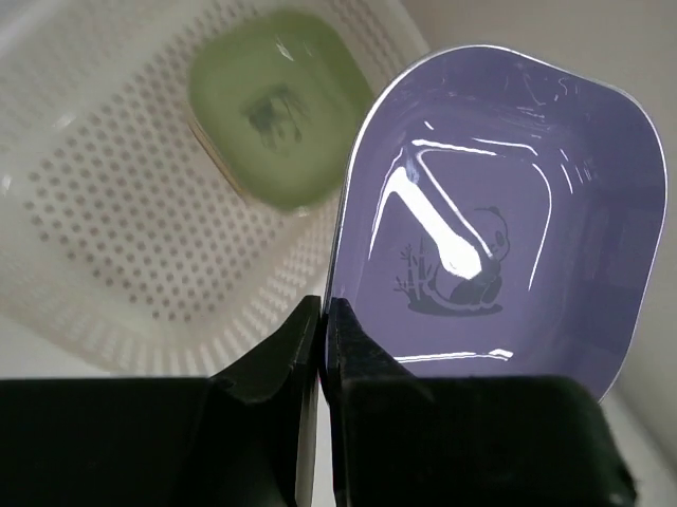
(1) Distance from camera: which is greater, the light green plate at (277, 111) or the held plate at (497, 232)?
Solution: light green plate
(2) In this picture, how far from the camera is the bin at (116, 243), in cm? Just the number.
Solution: 31.8
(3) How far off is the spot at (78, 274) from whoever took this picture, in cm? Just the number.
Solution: 30.7
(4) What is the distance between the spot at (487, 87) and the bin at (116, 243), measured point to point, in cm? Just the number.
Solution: 28.5
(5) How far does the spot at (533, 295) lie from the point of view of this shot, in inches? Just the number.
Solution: 7.3
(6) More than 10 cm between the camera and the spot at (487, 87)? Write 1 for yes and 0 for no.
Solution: 1
